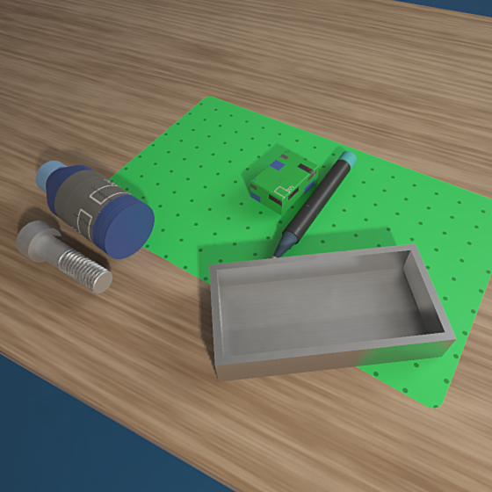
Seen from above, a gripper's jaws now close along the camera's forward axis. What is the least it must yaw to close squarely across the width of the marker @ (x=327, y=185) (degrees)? 57
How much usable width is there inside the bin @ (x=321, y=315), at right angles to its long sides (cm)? 6.7
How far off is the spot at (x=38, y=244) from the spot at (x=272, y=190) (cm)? 19.6
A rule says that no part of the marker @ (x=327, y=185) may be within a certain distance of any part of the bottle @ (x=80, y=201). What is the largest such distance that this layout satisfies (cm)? 10.3
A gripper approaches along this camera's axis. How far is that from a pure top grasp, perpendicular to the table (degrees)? 37
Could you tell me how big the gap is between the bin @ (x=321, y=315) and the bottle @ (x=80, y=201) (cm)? 7.3
